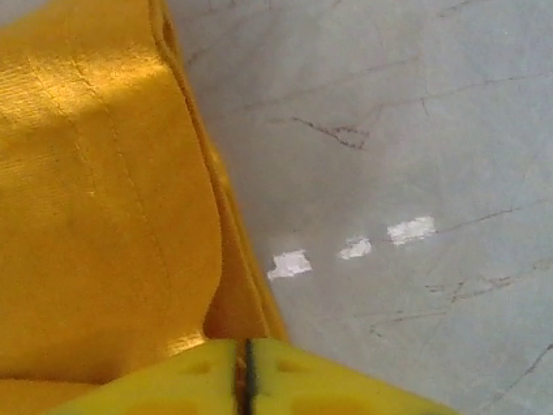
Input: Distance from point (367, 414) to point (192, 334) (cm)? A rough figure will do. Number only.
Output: 5
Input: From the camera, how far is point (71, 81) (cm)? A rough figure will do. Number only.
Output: 9
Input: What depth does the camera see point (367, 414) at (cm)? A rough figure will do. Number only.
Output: 7
